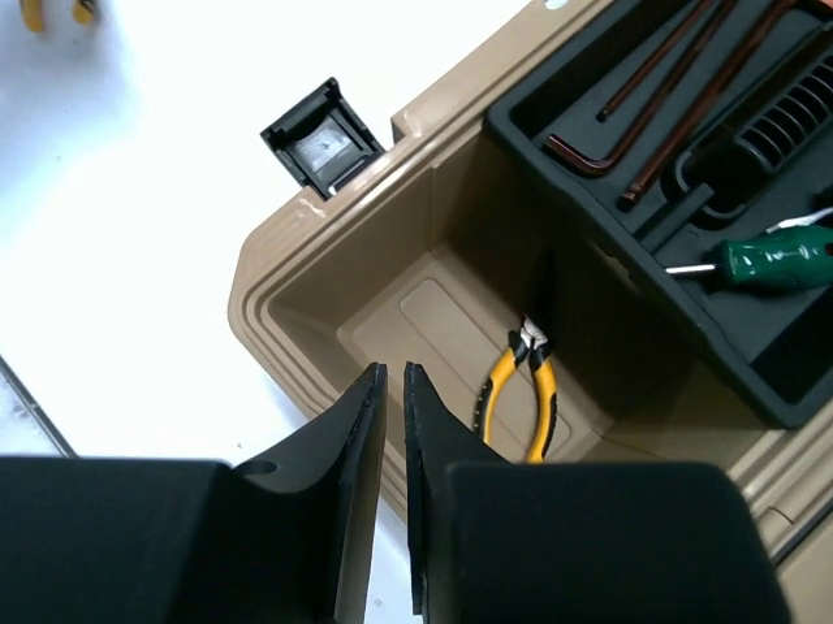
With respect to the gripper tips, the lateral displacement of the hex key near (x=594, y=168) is 10.3 cm to the right.
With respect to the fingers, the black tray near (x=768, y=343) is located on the right.
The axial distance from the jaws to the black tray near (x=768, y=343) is 8.1 cm.
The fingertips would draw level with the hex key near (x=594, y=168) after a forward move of 16.1 cm.
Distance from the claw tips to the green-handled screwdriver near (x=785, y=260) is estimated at 22.0 cm.
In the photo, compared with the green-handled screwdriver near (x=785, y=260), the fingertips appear lower.
